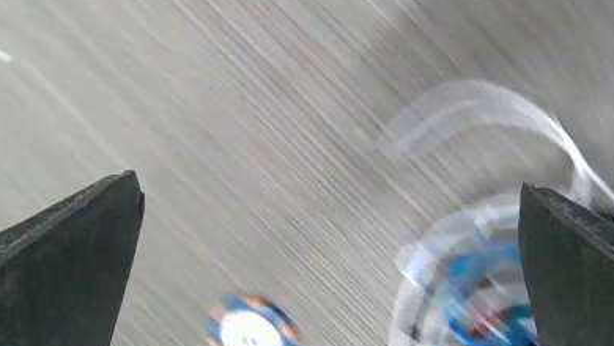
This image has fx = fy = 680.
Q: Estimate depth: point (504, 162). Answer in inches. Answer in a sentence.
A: The z-distance from the camera to point (504, 162) is 10.3 in.
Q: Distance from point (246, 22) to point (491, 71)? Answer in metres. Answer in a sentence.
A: Taking depth into account, point (491, 71) and point (246, 22) are 0.100 m apart.
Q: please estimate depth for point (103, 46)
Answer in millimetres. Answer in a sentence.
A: Measured from the camera, point (103, 46) is 297 mm away.
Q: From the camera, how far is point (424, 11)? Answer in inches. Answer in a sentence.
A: Point (424, 11) lies at roughly 10.0 in from the camera.
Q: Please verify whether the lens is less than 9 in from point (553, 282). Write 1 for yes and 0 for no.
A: 1
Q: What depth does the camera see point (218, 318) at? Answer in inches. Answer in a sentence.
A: Point (218, 318) sits 12.6 in from the camera.
